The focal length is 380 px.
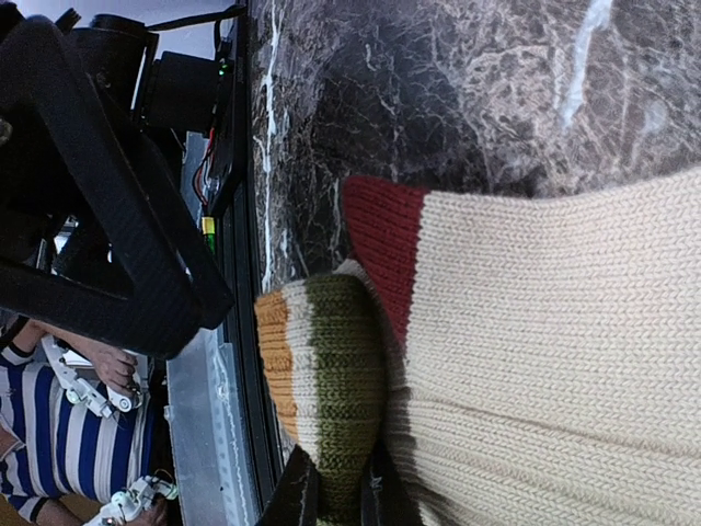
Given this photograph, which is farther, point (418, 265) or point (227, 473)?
point (227, 473)

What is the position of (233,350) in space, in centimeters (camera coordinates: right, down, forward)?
(-6.6, 5.4, 22.3)

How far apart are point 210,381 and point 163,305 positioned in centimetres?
20.6

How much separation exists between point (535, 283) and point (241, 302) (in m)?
0.18

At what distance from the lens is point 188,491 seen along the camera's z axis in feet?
1.33

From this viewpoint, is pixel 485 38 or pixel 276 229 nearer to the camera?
pixel 485 38

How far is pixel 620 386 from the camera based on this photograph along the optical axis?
43mm

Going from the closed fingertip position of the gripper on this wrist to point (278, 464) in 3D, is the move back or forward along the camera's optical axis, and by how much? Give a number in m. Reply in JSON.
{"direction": "forward", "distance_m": 0.063}

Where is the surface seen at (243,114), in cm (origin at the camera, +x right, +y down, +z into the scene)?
(-6.6, -10.3, 24.0)

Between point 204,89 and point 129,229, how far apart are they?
0.22m

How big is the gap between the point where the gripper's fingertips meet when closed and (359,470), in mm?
21

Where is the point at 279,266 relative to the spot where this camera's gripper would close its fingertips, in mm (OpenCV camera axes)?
(-27, -51, 72)

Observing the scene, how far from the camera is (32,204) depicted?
76 mm

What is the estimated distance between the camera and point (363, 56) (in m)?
0.12

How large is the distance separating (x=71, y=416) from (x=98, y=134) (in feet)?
3.26

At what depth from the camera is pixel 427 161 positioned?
0.292 feet

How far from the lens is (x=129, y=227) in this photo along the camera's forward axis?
0.240ft

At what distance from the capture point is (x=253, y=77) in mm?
239

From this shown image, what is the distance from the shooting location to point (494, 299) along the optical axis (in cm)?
6.2

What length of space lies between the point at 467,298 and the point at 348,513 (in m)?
0.05

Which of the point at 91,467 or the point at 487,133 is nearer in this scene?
the point at 487,133

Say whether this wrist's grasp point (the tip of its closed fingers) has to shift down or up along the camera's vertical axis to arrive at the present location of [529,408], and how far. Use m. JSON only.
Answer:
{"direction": "up", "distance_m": 0.027}

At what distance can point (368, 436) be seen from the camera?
3.02 inches

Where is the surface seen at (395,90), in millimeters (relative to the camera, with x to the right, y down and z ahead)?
(16, -51, 101)

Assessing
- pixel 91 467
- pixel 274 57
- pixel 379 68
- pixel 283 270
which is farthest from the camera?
pixel 91 467

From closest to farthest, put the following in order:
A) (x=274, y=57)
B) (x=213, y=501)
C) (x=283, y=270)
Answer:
(x=283, y=270), (x=274, y=57), (x=213, y=501)

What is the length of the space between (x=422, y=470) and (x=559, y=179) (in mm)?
67
